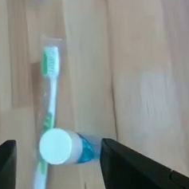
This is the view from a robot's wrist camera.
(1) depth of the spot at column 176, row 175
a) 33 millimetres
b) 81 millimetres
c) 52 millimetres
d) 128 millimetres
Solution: b
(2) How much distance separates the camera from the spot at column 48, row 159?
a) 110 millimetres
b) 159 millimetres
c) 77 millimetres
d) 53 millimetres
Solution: b
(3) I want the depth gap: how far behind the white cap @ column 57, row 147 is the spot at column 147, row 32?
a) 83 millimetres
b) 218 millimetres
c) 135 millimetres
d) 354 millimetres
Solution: a
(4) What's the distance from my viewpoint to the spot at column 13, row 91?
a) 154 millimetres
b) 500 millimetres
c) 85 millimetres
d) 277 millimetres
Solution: d
